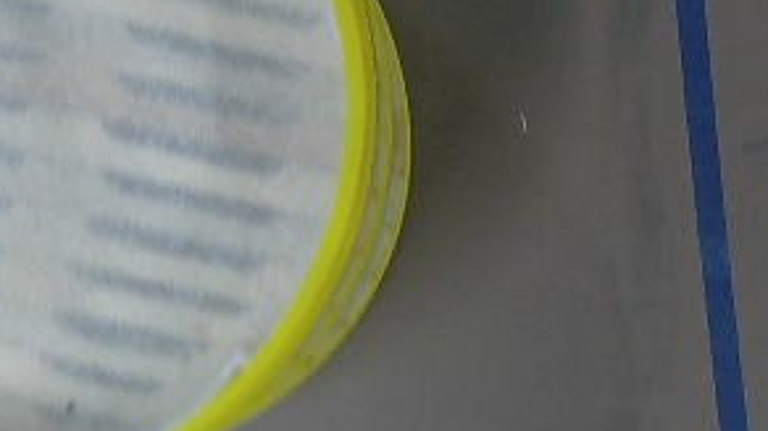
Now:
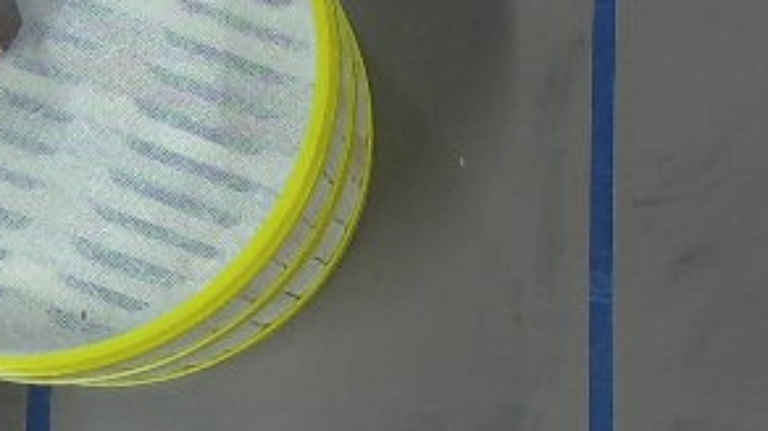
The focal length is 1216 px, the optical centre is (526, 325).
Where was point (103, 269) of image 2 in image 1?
[99, 348]
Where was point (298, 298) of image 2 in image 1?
[346, 323]
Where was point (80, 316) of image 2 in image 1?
[79, 413]
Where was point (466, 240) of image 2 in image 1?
[540, 220]
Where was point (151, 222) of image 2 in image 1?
[149, 280]
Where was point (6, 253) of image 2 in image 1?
out of view
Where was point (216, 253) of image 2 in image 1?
[241, 310]
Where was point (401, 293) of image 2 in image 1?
[467, 296]
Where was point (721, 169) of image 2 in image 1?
out of view
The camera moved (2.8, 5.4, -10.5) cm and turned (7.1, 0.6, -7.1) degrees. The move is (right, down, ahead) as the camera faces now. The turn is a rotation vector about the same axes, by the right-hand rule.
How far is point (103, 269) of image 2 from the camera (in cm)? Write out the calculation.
Same point in image 1: (99, 348)
Lens distortion: small
With the camera's turn undone = (99, 348) rotated by (-7.1, -0.6, 7.1) degrees = (72, 445)
Shift in y = 445 - 269 = 176 px
Pixels from centre = 445 - 325 = 120 px
Depth = (focal length * move down - pixels from centre * move ahead) / shift = (1216 * 5.4 - 120 * (-10.5)) / 176 = (6566.4 - (-1260)) / 176 = 7826.4 / 176 = 44.5 cm
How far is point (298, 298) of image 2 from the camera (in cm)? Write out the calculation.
Same point in image 1: (346, 323)
Lens distortion: small
With the camera's turn undone = (346, 323) rotated by (-7.1, -0.6, 7.1) degrees = (324, 451)
Shift in y = 451 - 298 = 153 px
Pixels from centre = 451 - 325 = 126 px
Depth = (focal length * move down - pixels from centre * move ahead) / shift = (1216 * 5.4 - 126 * (-10.5)) / 153 = (6566.4 - (-1323)) / 153 = 7889.4 / 153 = 51.6 cm
